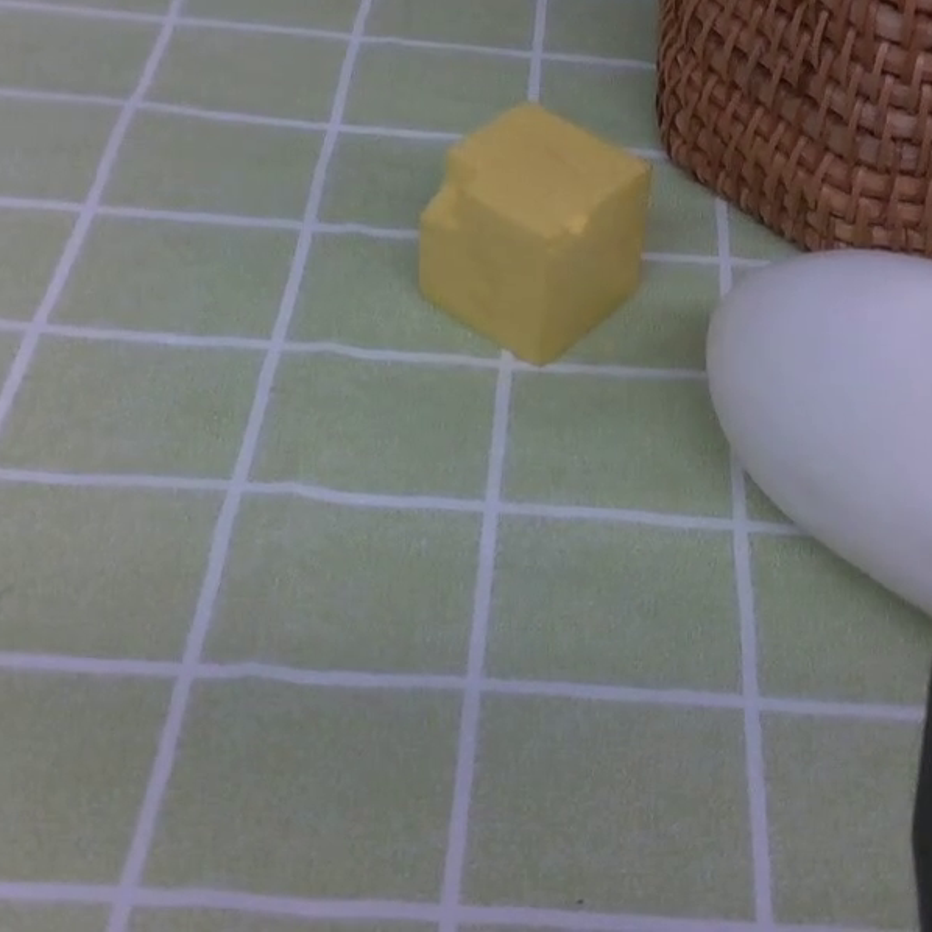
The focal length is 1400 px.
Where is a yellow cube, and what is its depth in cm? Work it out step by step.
Pixel: (529, 264)
Edges: (483, 334), (587, 133)
Size in pixels = sqrt((587 - 483)^2 + (334 - 133)^2) = 226 px
Actual size ≈ 4.6 cm
Depth = focal length * actual size / size in pixels = 1400 * 4.6 / 226 = 28.5 cm
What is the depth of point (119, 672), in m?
0.23
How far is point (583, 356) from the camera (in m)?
0.29
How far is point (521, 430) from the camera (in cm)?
27.5
